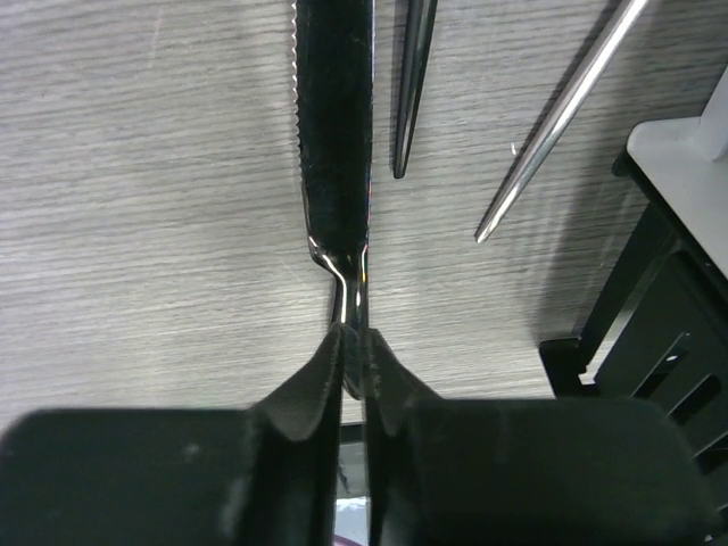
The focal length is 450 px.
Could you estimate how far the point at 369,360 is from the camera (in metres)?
0.109

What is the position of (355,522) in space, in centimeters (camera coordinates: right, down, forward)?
(-0.8, 20.6, 37.0)

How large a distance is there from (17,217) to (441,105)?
127 mm

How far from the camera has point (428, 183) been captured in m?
0.132

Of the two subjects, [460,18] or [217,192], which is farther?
[217,192]

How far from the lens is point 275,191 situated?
0.429 ft

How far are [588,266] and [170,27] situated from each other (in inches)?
6.01

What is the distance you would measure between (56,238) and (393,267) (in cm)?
10.9

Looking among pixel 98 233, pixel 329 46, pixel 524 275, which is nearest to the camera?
pixel 329 46

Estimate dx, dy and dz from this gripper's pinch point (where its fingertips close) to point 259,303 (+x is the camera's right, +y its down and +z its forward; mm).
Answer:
(-36, -8, 20)

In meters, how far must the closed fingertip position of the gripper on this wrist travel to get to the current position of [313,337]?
0.044

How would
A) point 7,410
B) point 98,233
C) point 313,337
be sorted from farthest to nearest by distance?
1. point 7,410
2. point 313,337
3. point 98,233

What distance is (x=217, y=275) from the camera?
0.513ft

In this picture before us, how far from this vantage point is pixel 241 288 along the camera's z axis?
0.162m

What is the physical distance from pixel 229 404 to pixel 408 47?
194 millimetres

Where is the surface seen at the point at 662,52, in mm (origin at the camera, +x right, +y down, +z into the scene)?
(72, -54, 107)

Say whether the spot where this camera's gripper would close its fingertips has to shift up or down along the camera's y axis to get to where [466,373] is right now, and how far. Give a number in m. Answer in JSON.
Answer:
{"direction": "down", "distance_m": 0.031}

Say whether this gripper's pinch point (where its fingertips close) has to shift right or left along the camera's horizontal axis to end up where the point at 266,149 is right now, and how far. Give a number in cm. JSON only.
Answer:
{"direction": "left", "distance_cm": 2.3}

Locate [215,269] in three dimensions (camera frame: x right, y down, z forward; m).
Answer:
(-0.052, -0.002, 0.154)

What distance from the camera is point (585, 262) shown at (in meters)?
0.164

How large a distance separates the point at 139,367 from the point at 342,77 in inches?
6.51

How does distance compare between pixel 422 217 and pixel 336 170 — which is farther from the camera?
pixel 422 217

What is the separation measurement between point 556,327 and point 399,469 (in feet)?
0.554

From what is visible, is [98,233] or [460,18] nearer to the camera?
[460,18]

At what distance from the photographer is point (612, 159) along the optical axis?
0.130 m

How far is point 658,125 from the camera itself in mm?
121

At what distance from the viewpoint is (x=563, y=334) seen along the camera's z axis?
7.91 inches
